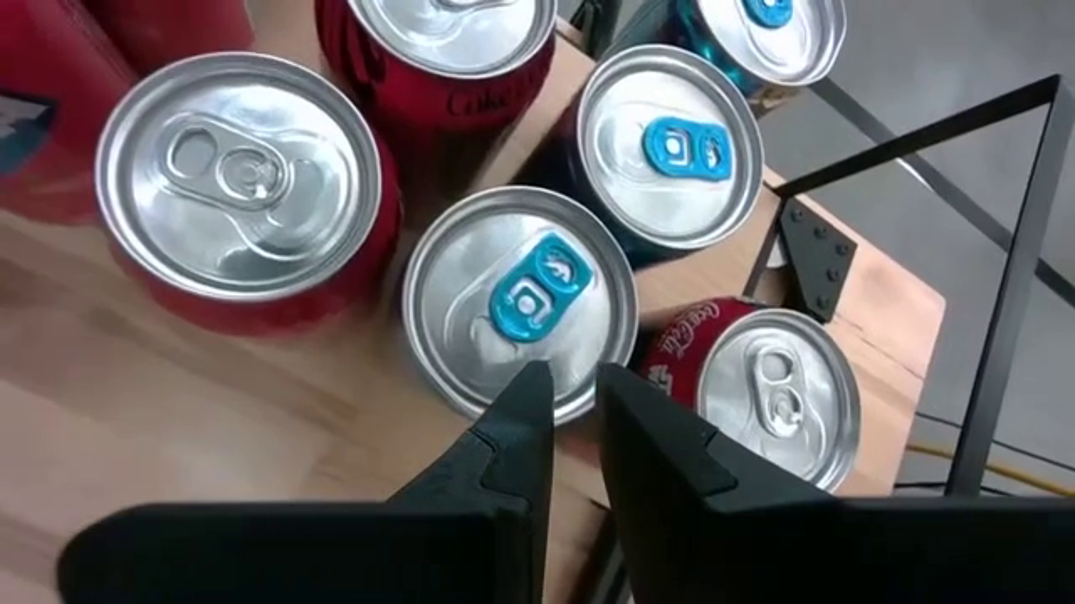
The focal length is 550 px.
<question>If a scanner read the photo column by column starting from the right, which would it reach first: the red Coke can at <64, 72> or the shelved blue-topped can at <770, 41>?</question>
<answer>the shelved blue-topped can</answer>
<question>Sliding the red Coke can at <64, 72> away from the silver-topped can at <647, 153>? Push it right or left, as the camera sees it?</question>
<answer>left</answer>
